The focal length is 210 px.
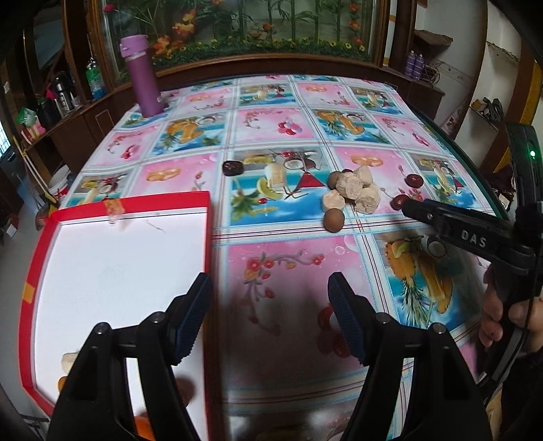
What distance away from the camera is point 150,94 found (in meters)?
0.36

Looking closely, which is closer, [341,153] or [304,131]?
[341,153]

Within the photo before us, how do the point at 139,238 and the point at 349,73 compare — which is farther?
the point at 349,73

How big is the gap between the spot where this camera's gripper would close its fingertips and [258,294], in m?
0.04

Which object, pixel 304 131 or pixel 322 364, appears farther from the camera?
pixel 304 131

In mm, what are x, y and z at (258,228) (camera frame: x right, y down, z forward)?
(-11, 5, 203)

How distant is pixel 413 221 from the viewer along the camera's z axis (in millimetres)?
206

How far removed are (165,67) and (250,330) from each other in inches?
54.75

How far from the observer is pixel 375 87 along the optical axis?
45.4cm

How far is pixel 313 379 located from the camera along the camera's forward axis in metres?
0.12

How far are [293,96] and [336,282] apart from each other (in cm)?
44.6

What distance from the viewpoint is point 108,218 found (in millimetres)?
201

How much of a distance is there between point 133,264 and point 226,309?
10.6cm

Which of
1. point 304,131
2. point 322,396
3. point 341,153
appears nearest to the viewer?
point 322,396

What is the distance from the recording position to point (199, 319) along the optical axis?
88mm

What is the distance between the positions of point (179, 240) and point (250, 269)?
7.7 centimetres

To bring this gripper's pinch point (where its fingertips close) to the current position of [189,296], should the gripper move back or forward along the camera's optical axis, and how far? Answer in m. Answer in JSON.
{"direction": "back", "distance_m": 0.040}

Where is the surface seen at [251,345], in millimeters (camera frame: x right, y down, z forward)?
(-13, 92, 139)

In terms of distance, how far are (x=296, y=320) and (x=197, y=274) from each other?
0.09 meters

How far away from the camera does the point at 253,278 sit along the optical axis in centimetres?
17.3

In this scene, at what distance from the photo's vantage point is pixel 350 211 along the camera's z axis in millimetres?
215

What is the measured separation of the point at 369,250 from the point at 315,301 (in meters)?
0.07

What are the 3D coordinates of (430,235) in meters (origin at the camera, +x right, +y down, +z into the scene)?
(0.192, 0.014, 0.194)

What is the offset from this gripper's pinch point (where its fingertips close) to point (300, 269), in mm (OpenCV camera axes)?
(28, 5, 47)

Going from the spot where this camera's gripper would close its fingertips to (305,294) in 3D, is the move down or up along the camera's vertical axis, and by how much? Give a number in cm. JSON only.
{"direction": "down", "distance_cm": 2.3}

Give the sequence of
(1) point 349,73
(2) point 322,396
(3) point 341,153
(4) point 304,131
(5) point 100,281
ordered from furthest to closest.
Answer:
(1) point 349,73
(4) point 304,131
(3) point 341,153
(5) point 100,281
(2) point 322,396

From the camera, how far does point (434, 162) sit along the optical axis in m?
0.28
